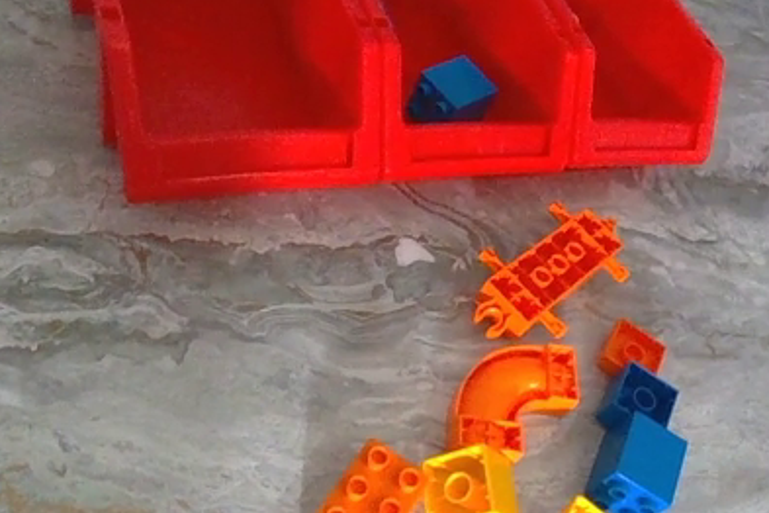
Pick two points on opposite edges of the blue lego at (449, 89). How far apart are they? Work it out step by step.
Actual size ≈ 4.8 cm
Endpoints: (415, 89), (496, 89)
Size in pixels = 496 − 415 = 81 px
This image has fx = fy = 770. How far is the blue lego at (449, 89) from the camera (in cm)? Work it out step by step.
Distance = focal length × actual size / size in pixels = 770 × 4.8 / 81 = 45.6 cm
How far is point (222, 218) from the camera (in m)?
0.38
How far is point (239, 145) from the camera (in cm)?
34.9
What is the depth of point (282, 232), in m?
0.39
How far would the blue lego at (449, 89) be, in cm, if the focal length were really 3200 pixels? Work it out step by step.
Distance = focal length × actual size / size in pixels = 3200 × 4.8 / 81 = 189.6 cm
